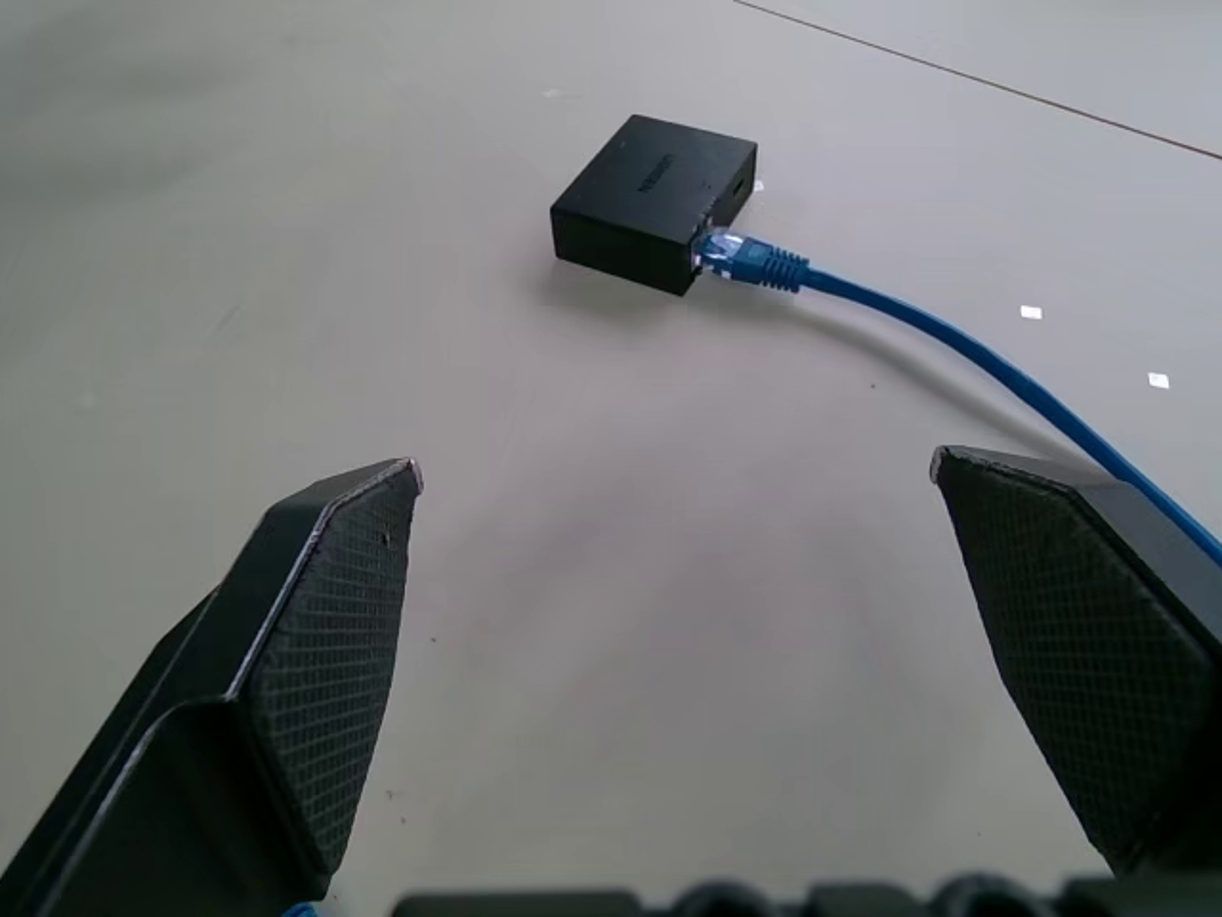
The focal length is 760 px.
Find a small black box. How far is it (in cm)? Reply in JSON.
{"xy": [663, 182], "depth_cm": 22.7}
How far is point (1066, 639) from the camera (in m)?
0.073
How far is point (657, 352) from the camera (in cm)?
21.0
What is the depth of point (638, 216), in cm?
21.8
